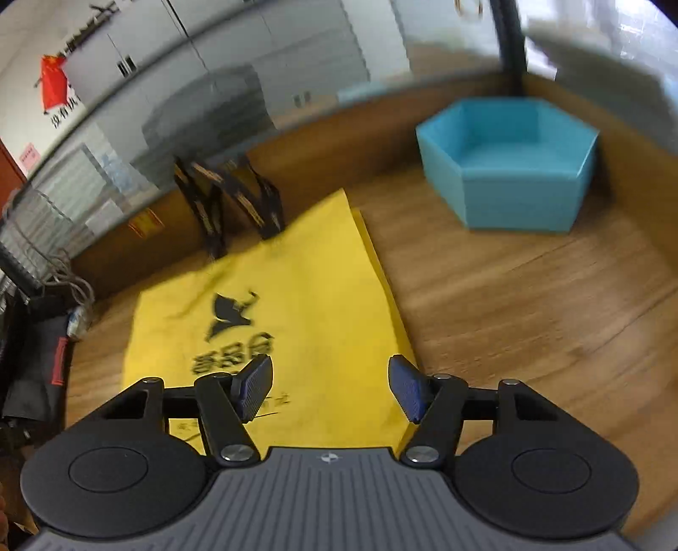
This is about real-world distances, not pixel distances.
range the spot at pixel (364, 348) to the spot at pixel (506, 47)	578 mm.
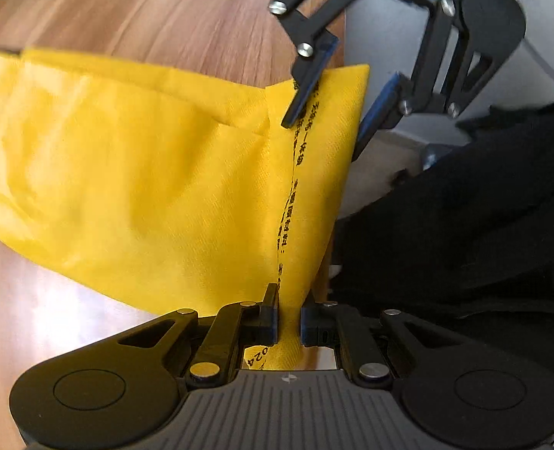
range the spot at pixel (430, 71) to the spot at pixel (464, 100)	28 mm.
